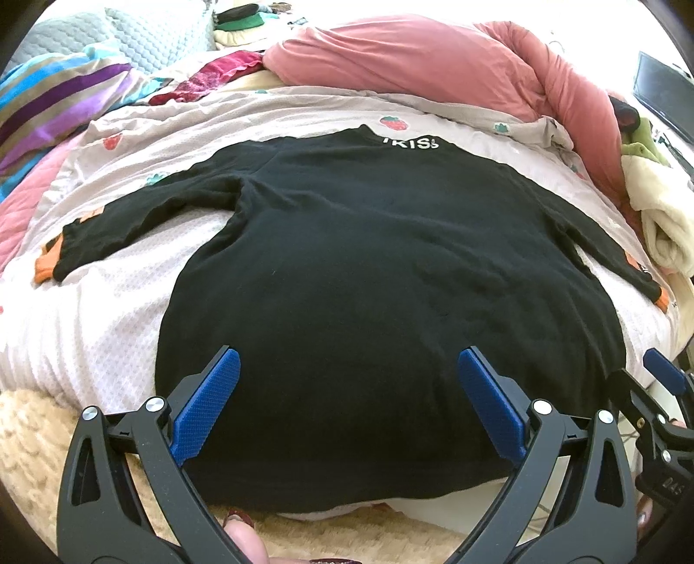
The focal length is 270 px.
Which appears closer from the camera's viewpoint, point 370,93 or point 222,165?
point 222,165

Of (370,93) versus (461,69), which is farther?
(370,93)

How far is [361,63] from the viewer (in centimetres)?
46.3

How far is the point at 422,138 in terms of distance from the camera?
364 mm

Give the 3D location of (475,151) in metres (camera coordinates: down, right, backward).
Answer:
(-0.228, 0.233, -0.406)

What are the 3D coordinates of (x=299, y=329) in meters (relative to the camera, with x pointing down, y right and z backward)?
(0.031, -0.028, -0.154)

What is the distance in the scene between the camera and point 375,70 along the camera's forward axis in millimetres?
469

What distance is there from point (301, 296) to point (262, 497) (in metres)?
0.129

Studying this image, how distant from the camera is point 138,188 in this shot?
27.7 centimetres

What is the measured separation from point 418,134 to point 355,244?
13.05 inches

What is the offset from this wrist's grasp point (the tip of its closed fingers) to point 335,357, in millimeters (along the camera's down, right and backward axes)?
(11, -6, -18)

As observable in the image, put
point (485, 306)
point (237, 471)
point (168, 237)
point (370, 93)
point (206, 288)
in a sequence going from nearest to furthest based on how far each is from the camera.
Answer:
point (237, 471)
point (206, 288)
point (485, 306)
point (168, 237)
point (370, 93)

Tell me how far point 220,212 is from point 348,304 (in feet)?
0.523

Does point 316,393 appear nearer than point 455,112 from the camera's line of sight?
Yes

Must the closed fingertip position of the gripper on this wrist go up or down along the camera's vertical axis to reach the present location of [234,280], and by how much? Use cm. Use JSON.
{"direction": "up", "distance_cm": 3.2}

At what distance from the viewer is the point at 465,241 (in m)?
0.233

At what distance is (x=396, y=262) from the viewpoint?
0.662 feet

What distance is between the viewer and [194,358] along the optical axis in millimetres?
131

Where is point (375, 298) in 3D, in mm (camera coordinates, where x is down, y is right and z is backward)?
(14, 19, -176)

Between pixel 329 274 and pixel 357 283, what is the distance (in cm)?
2.0

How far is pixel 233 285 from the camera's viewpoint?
16.4 centimetres

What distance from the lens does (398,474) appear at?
12.0 centimetres

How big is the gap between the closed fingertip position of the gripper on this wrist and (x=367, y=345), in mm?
28

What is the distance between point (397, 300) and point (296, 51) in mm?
694

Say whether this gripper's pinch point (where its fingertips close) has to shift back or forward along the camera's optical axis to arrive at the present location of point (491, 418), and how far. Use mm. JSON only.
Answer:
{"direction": "back", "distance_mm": 56}

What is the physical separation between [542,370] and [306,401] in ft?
0.551

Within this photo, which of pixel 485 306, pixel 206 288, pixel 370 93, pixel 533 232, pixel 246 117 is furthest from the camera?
pixel 370 93
